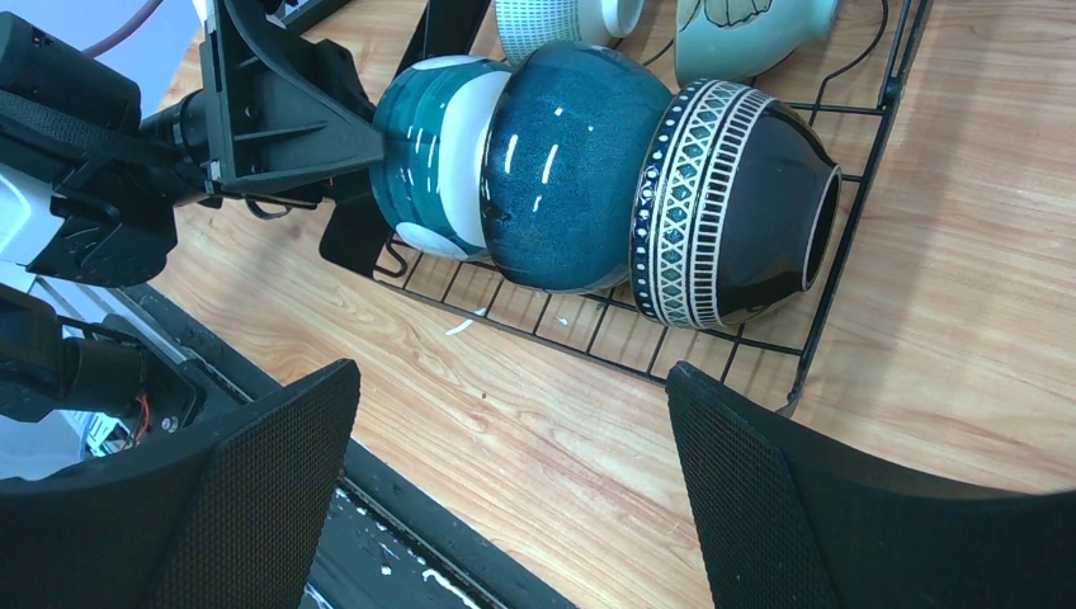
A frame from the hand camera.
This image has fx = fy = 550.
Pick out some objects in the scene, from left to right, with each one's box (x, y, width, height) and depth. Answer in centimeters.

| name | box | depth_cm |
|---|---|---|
| black wire dish rack | [321, 0, 612, 416] | 29.5 |
| dark blue bowl | [480, 43, 191, 250] | 21.4 |
| black patterned bowl | [631, 80, 210, 249] | 19.6 |
| light green cup | [675, 0, 165, 86] | 24.5 |

